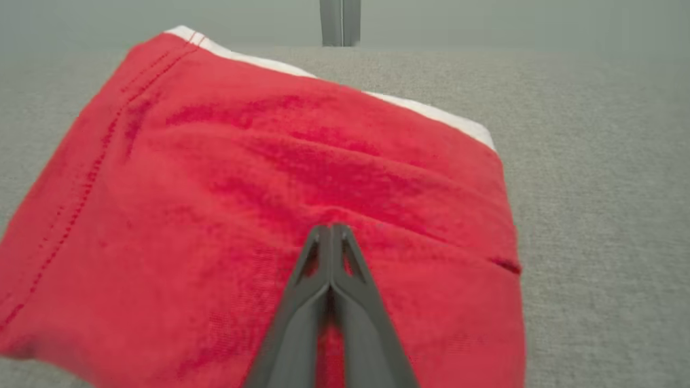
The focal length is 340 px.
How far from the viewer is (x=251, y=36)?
54.8cm

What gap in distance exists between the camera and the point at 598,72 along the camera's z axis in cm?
25.9

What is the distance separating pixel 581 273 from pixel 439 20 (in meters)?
0.470

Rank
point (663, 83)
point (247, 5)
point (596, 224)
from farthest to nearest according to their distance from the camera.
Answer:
1. point (247, 5)
2. point (663, 83)
3. point (596, 224)

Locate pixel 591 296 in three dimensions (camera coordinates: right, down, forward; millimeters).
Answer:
(96, 40, 134)

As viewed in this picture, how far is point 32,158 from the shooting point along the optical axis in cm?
19.3

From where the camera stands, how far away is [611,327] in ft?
0.415

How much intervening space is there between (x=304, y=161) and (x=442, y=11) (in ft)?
1.574

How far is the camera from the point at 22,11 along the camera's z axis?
0.543 metres

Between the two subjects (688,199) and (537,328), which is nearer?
(537,328)

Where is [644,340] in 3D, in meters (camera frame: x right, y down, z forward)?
(0.109, 0.054, 0.123)

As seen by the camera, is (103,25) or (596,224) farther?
(103,25)

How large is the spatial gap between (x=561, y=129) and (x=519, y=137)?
0.098ft

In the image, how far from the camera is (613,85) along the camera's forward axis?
0.247m

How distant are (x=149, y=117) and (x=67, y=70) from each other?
0.790 ft

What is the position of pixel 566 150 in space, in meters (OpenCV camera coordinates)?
(0.122, -0.024, 0.194)

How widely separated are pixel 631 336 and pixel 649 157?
11.8 cm

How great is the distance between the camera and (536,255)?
0.146 meters

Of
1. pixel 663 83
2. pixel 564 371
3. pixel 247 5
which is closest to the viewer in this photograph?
pixel 564 371

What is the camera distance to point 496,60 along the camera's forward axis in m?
0.268

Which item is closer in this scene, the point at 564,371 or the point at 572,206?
the point at 564,371

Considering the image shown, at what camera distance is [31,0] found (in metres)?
0.528

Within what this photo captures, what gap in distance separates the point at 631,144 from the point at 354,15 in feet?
1.466
